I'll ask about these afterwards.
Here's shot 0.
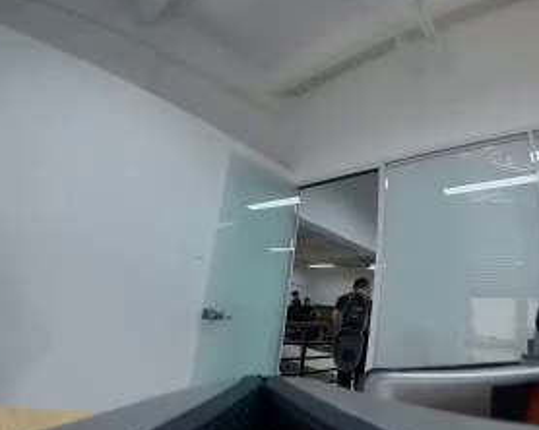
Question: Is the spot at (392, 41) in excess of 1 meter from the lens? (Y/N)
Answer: Y.

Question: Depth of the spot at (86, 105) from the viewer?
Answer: Approximately 1.67 meters.

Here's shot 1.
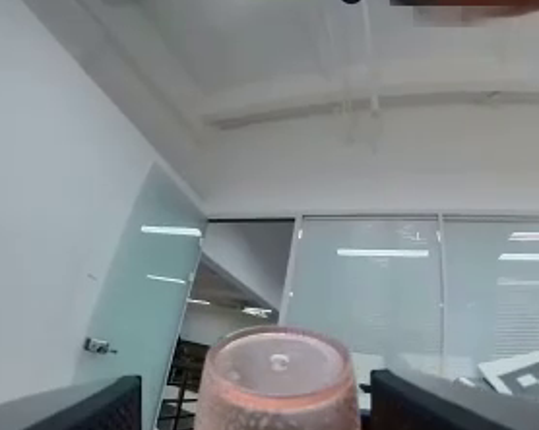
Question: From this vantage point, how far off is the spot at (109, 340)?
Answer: Approximately 1.64 meters.

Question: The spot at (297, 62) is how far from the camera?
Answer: Approximately 2.42 meters.

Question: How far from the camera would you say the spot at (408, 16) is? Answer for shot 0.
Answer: Approximately 1.97 meters.

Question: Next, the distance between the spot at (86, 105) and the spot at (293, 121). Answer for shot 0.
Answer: Approximately 2.12 meters.

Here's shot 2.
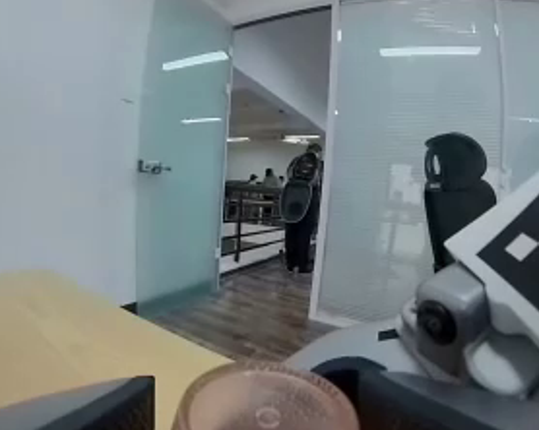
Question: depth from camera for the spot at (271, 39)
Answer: Approximately 2.68 meters.

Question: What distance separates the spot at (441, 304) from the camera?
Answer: Approximately 0.09 meters.

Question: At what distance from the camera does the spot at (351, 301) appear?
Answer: Approximately 1.97 meters.

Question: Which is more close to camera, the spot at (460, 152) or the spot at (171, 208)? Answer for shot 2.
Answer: The spot at (460, 152).

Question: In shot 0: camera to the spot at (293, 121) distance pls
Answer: Approximately 3.18 meters.

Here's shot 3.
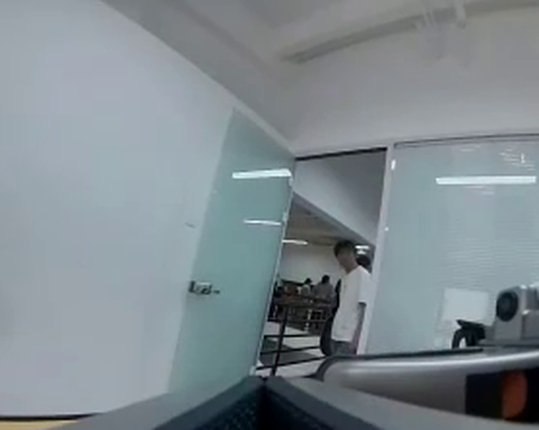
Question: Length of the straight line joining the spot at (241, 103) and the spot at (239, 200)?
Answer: Approximately 0.77 meters.

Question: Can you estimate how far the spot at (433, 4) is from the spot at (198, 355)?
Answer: Approximately 3.16 meters.

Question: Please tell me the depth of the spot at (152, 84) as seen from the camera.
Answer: Approximately 1.68 meters.

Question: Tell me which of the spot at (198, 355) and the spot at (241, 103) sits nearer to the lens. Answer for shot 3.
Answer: The spot at (198, 355).

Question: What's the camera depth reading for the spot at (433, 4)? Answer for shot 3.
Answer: Approximately 1.84 meters.

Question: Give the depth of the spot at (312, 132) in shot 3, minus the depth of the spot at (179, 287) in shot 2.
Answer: 0.56 meters.

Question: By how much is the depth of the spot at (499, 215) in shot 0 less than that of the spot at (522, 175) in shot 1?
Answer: 0.37 meters.

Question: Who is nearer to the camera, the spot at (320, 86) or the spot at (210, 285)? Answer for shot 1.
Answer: The spot at (320, 86).

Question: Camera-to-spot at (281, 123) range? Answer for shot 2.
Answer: Approximately 3.82 meters.

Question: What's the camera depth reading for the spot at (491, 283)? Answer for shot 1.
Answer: Approximately 1.68 meters.

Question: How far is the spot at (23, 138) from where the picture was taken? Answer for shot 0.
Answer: Approximately 1.39 meters.

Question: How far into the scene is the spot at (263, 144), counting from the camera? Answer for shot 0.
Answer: Approximately 2.93 meters.

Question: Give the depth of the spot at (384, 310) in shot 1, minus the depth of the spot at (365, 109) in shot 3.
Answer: -0.55 meters.

